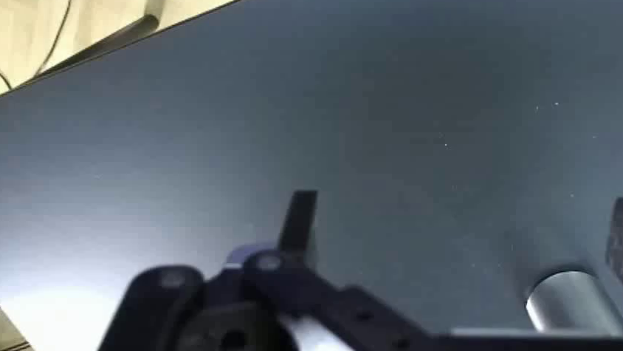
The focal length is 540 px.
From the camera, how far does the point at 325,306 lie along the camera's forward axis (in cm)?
9.6

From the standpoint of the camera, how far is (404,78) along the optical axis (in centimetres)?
53.7

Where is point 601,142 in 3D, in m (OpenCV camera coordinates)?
(0.312, -0.035, 0.554)

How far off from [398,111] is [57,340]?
0.522 metres

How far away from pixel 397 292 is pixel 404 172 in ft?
0.541

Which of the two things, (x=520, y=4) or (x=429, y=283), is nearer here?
(x=520, y=4)

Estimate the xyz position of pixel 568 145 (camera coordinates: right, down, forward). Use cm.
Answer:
(27.6, -3.2, 55.7)

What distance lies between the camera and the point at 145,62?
55.4 cm

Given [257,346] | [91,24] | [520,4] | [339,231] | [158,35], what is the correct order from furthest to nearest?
[91,24]
[339,231]
[158,35]
[520,4]
[257,346]

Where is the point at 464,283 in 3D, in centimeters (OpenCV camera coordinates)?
(18.7, 13.1, 65.0)

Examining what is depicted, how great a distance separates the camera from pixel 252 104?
0.564 m

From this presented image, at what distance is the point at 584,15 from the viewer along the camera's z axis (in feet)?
1.624

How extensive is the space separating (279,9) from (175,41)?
4.28 inches

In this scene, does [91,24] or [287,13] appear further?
[91,24]

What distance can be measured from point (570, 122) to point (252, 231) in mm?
371

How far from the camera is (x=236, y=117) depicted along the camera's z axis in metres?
0.572

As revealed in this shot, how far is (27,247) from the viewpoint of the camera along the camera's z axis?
0.669 meters

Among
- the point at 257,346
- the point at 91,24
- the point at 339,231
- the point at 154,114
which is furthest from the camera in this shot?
the point at 91,24

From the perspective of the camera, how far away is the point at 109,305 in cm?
70.0

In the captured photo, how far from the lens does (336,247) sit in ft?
2.089

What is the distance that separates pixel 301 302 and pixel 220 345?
29mm

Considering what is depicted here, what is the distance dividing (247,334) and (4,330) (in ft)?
5.999

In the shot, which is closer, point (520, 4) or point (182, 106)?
point (520, 4)
